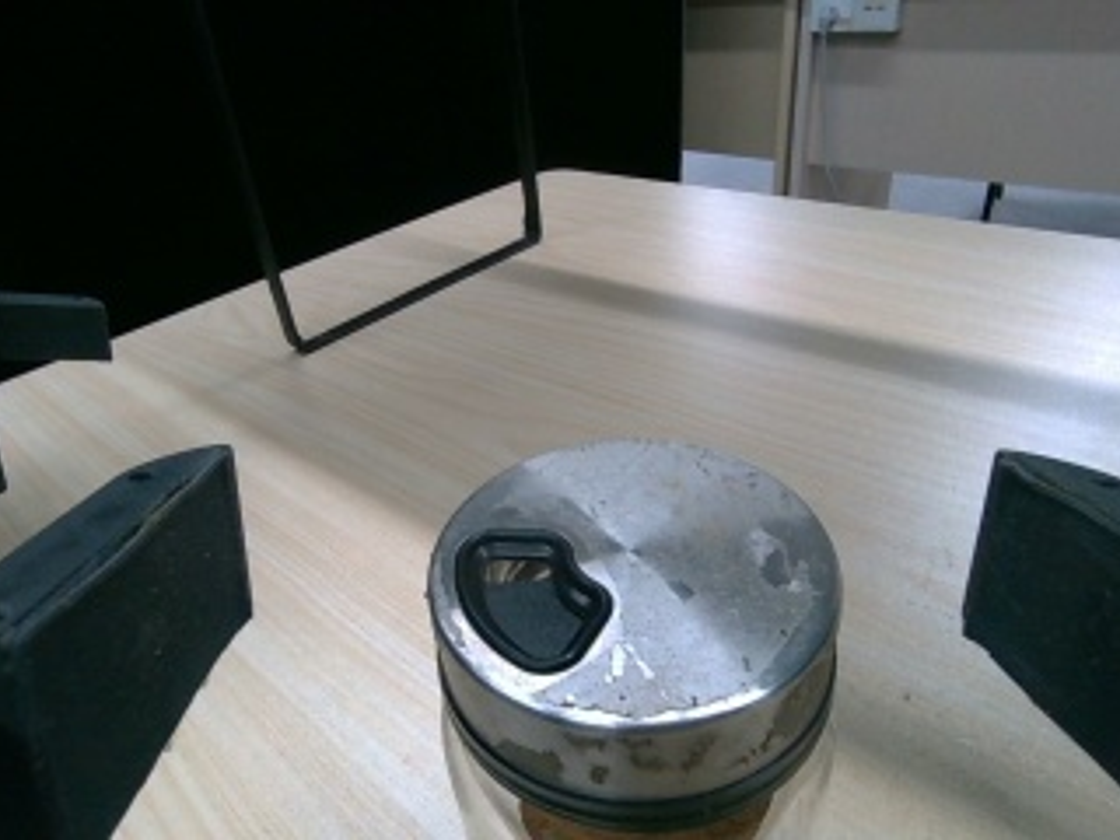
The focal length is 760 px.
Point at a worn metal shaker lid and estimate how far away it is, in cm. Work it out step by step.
Location: (638, 607)
Opposite edges: (435, 640), (834, 640)
Span in pixels = 834 − 435 = 399 px
Actual span ≈ 4.8 cm
Distance = focal length × actual span ÷ span in pixels = 760 × 4.8 ÷ 399 = 9.1 cm
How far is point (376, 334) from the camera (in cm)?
43.1
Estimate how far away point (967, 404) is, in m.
0.313
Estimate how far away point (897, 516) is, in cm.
26.1
